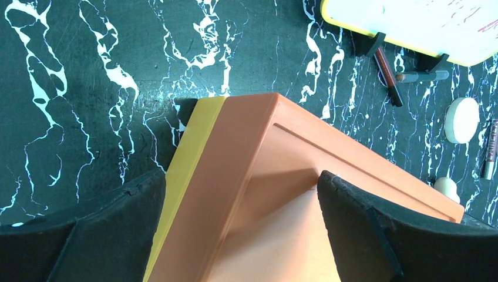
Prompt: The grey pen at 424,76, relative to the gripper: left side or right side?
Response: Right.

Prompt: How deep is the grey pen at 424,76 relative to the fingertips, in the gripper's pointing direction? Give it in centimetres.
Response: 25.0 centimeters.

